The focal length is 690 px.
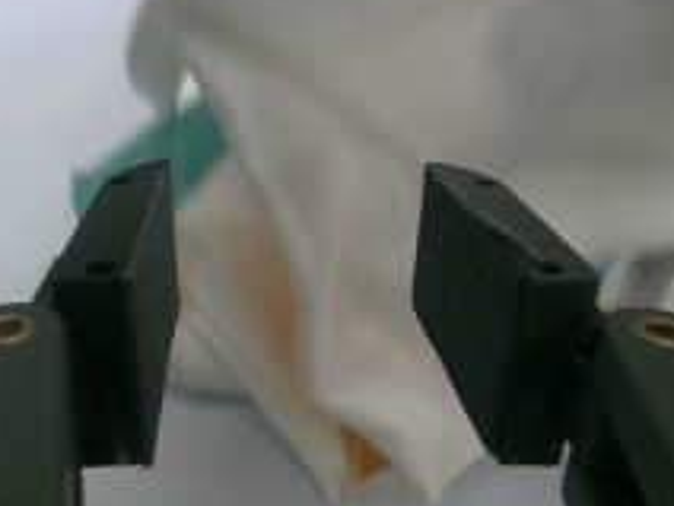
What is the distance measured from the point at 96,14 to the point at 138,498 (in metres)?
0.253

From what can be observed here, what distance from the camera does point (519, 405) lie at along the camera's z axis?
0.086 metres

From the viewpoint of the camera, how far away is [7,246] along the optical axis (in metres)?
0.236

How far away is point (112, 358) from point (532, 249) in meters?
0.051

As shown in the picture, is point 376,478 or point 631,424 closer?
point 631,424

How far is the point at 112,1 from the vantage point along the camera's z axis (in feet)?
1.158

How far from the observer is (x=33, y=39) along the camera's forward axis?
31.8cm

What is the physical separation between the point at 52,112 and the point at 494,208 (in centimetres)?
24.6

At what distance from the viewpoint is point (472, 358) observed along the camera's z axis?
0.306 ft

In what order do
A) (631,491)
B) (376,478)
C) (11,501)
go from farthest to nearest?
(376,478)
(631,491)
(11,501)

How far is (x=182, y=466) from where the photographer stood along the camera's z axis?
0.201 meters

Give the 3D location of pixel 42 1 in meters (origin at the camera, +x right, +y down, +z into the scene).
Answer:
(-0.154, -0.131, 0.341)

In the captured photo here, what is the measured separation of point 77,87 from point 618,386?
0.937 feet

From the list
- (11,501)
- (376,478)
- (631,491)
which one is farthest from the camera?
(376,478)

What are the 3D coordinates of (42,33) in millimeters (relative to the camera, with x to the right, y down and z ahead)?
(-145, -108, 322)

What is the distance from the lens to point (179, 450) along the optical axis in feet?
0.669

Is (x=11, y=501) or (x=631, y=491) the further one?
(x=631, y=491)

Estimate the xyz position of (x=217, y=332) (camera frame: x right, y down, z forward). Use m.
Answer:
(-0.036, 0.023, 0.201)

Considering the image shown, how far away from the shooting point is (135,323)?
0.077 metres

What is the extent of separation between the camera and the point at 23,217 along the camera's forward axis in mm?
246

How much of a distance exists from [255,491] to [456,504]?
0.197ft
